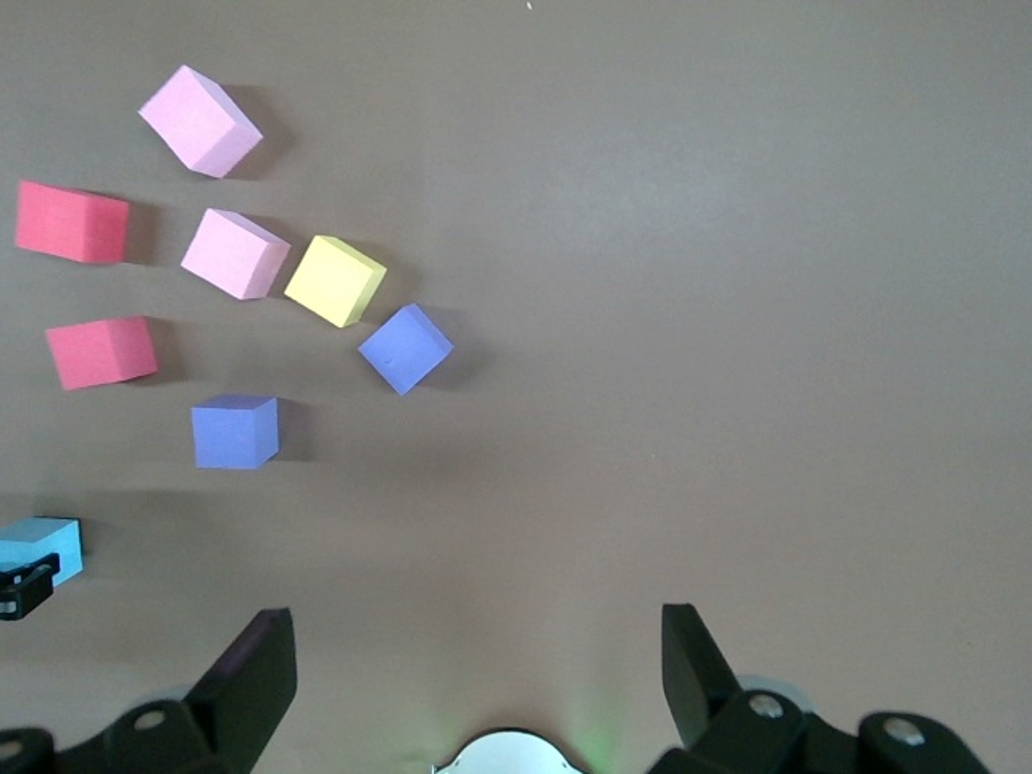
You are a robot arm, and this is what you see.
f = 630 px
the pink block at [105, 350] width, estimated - 5.9 cm
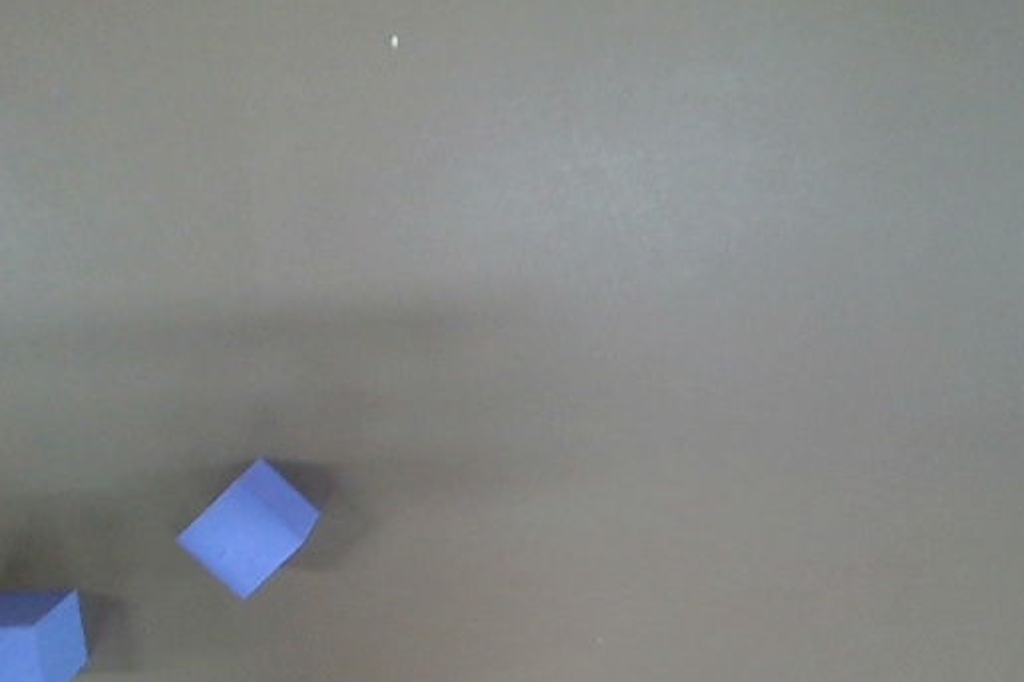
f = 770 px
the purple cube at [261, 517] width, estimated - 7.7 cm
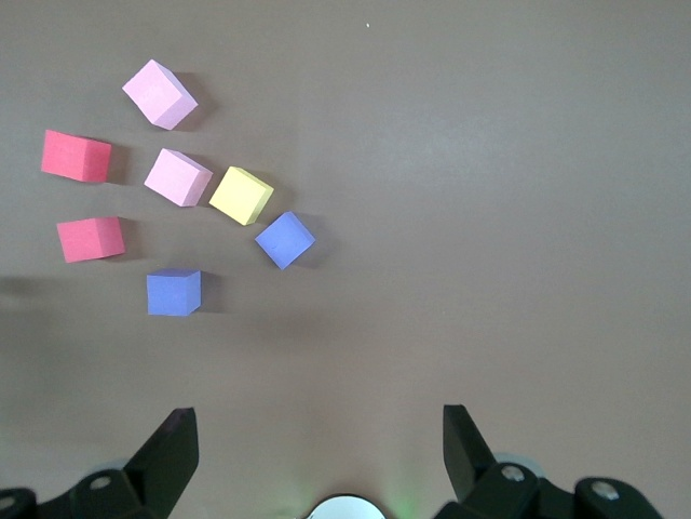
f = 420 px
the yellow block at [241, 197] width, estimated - 6.8 cm
